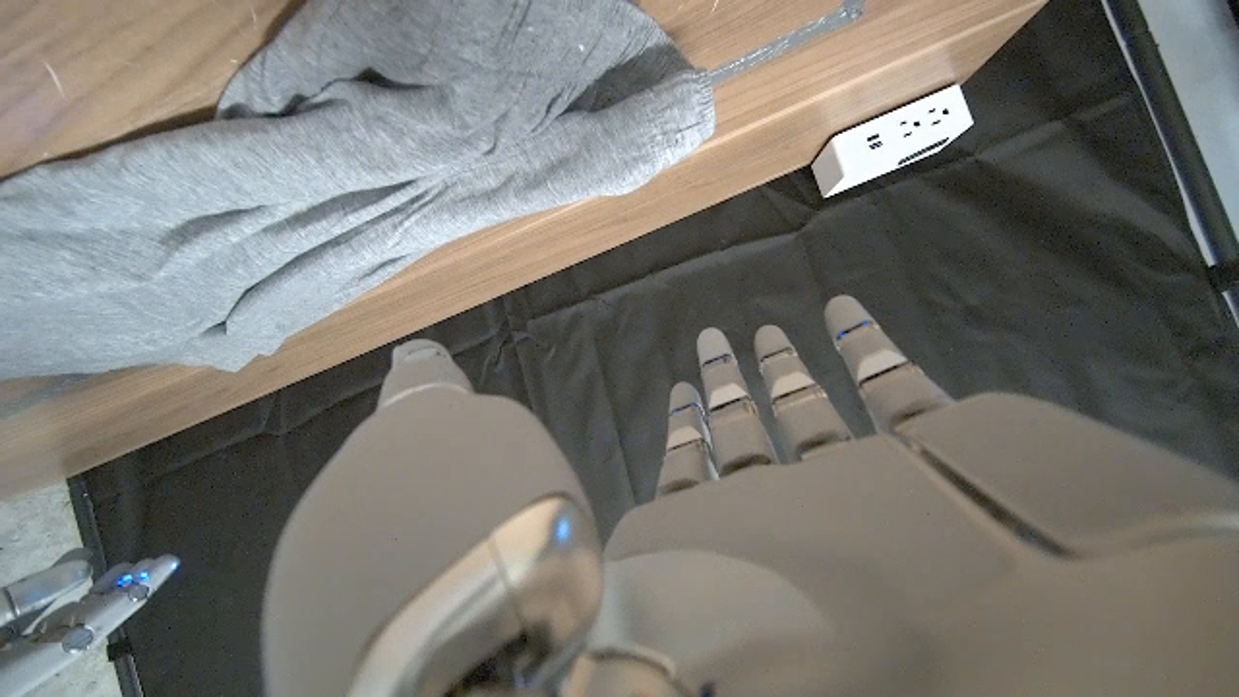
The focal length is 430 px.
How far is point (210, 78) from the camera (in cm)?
17.7
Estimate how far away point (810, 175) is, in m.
0.555
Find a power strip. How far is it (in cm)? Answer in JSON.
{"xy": [897, 138], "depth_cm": 47.4}
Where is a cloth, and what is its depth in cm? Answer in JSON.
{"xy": [428, 117], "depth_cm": 17.7}
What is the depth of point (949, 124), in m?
0.472
